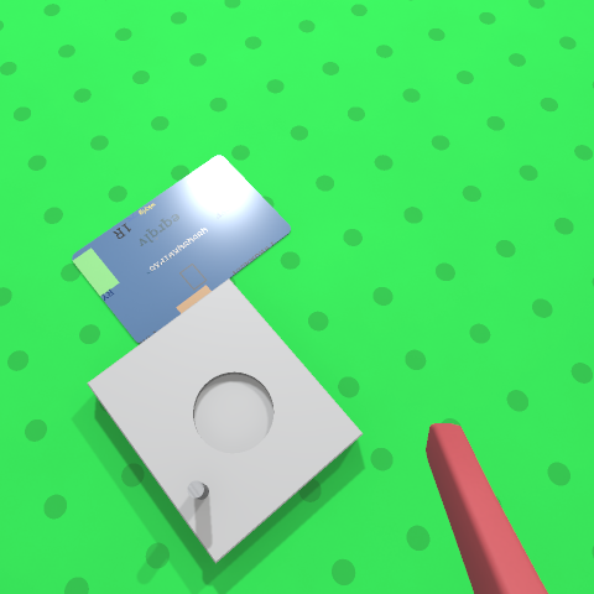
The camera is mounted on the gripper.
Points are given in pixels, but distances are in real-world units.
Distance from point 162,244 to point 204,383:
2.8 inches
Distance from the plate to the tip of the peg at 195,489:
0.7 inches
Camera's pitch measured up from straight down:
21°
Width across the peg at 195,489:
0.2 inches
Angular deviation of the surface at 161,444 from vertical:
90°
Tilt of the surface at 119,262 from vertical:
90°
